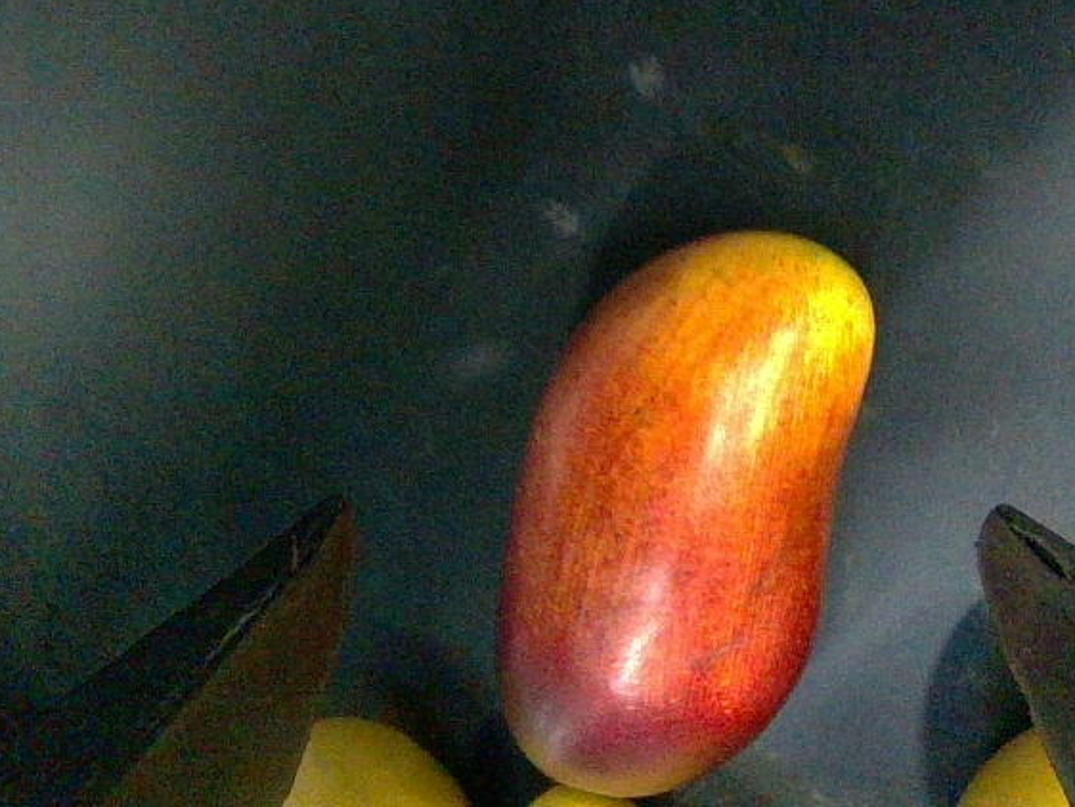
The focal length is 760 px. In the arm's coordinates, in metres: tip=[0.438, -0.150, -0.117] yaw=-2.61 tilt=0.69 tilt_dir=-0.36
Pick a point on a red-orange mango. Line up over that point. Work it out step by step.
Red-orange mango: pixel (680, 511)
Spot straight below the gripper: (723, 497)
Gap right in the image ~ -0.006 m
Gap up in the image ~ -0.003 m
Image right, in the arm's axes = (cos(yaw), sin(yaw)) = (cos(-2.61), sin(-2.61)) = (-0.862, -0.507)
Image up, in the arm's axes = (-sin(yaw), cos(yaw)) = (0.507, -0.862)
Move = gap right * image right + gap up * image up = -0.006 * (-0.862, -0.507) + (-0.003) * (0.507, -0.862) = (0.004, 0.006) m
Goal = tip + move = (0.438, -0.150) + (0.004, 0.006) = (0.442, -0.144) m
Length of the move = sqrt(0.004**2 + 0.006**2) = 0.007 m
Lined up to begin with (within 0.02 m)? 0.007 < 0.02, so yes
